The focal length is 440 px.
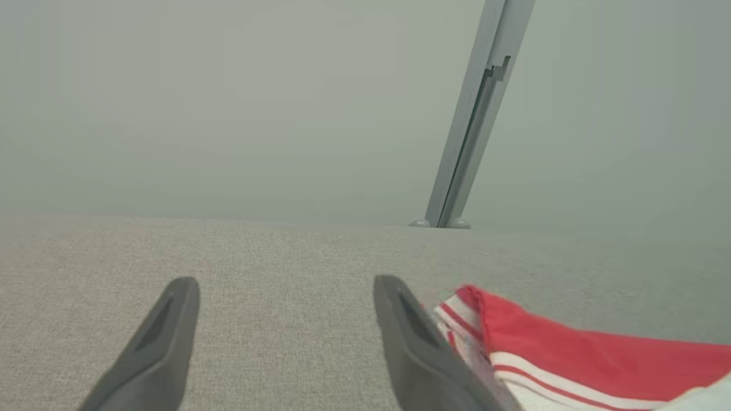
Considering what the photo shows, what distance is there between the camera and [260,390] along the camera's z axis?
207 millimetres

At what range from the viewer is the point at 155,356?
0.072m

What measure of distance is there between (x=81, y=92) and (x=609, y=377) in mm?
630

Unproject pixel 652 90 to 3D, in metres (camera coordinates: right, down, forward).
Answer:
(0.447, -0.177, 0.776)

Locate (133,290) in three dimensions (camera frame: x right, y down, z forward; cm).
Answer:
(-14.9, 5.4, 26.0)

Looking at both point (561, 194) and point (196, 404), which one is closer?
point (196, 404)

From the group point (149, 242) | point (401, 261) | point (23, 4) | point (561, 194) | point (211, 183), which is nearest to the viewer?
point (149, 242)

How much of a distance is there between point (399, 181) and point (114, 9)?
461 mm

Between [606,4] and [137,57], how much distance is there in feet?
2.144

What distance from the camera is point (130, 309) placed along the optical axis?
24.2 centimetres

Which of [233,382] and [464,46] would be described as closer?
[233,382]

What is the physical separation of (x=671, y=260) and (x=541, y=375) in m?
0.319

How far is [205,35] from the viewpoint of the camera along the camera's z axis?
56.2cm

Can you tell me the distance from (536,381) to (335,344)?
4.29 inches

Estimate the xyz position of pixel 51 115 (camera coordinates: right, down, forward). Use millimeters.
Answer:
(-414, -124, 536)

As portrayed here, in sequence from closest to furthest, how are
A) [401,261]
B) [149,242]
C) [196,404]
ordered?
[196,404] < [149,242] < [401,261]

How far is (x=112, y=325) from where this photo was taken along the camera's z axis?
0.743 ft

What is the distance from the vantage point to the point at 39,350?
7.83 inches

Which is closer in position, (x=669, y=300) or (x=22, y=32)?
(x=669, y=300)

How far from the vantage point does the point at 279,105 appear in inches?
24.52

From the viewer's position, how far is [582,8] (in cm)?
69.5

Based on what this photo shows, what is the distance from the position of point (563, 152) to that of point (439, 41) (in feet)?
0.961

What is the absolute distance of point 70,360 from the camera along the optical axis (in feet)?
0.648
